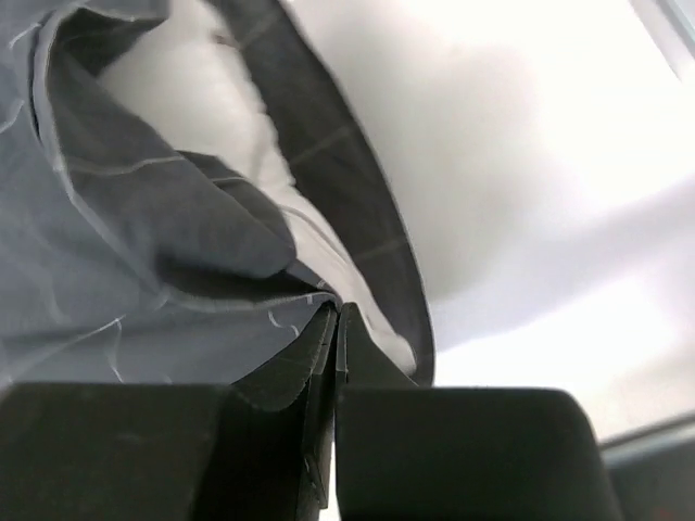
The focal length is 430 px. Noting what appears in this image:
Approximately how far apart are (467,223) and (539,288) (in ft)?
0.24

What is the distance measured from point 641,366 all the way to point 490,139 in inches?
8.00

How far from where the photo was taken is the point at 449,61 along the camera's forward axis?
1.110 feet

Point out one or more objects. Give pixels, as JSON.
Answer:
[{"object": "white pillow", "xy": [184, 75]}]

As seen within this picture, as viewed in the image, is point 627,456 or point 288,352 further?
point 627,456

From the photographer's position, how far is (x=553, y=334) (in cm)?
32.8

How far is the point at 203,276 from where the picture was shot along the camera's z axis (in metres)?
0.20

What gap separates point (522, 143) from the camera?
32.5 centimetres

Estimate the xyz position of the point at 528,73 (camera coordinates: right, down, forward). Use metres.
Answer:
(0.131, -0.141, 0.320)

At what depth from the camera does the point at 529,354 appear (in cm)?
33.5

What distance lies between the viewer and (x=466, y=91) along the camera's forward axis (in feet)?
1.10

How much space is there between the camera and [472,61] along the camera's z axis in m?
0.33

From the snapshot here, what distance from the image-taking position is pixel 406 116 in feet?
1.16

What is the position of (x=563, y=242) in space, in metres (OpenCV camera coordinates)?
(0.157, -0.012, 0.321)

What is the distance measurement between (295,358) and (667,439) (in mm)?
332

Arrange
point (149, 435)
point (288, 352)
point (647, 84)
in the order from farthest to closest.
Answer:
1. point (647, 84)
2. point (288, 352)
3. point (149, 435)

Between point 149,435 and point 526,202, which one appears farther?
point 526,202

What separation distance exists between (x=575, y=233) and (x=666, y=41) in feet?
0.47
